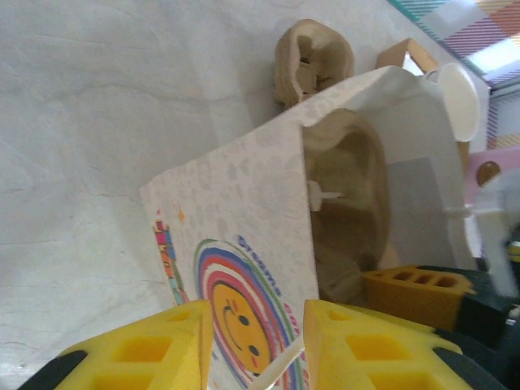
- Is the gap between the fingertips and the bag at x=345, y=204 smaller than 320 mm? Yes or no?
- yes
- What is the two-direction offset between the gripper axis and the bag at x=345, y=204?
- right: 59 mm, down: 25 mm
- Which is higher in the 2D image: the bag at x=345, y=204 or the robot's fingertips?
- the bag at x=345, y=204
